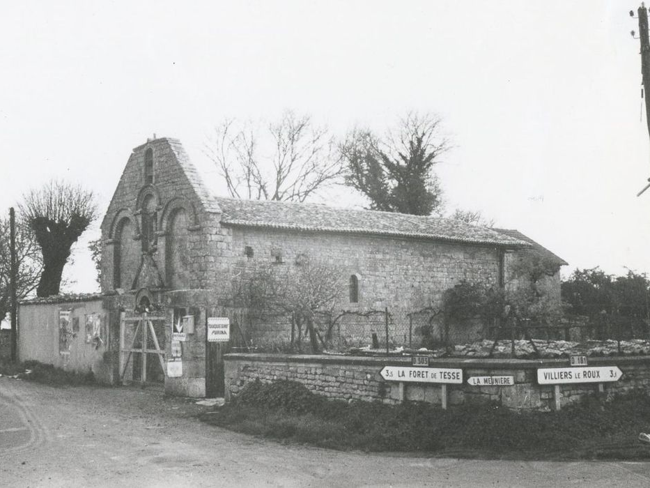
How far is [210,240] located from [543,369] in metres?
11.0

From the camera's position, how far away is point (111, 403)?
18263mm

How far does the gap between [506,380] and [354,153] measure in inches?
1489

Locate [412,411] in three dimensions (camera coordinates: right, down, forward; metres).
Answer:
(1.57, 2.99, 12.51)

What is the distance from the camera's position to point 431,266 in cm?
2578

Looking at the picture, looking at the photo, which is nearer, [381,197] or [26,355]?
[26,355]

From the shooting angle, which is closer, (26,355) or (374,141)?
(26,355)

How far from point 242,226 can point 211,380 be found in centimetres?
471

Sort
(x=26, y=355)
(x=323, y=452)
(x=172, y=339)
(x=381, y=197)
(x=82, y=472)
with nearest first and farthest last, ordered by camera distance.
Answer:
(x=82, y=472) → (x=323, y=452) → (x=172, y=339) → (x=26, y=355) → (x=381, y=197)

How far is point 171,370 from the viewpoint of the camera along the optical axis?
19332mm

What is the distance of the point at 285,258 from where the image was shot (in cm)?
2197

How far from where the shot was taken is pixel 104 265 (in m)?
25.0

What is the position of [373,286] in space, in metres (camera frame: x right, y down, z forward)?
(1.67, 1.47, 23.93)

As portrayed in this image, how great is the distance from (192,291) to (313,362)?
20.0 ft

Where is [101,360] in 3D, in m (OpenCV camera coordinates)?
(-7.58, 3.93, 23.33)

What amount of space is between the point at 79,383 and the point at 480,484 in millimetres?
17378

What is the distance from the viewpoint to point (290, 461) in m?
10.8

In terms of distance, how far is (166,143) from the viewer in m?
22.3

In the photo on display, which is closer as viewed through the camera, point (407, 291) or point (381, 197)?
point (407, 291)

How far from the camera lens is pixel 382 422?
493 inches

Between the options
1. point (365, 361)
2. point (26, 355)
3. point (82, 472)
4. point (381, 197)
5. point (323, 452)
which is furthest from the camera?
point (381, 197)

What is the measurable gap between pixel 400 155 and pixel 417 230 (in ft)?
75.3

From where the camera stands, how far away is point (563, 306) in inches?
1167
